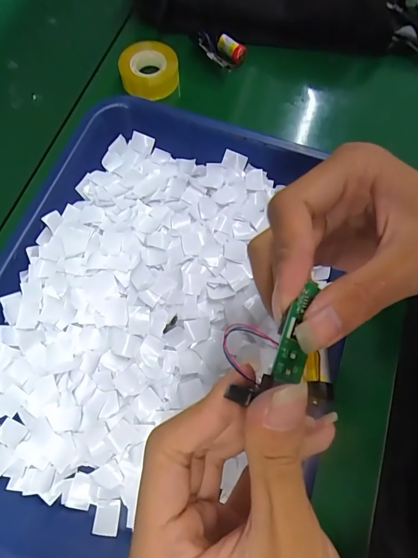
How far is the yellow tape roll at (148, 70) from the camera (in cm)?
34.2
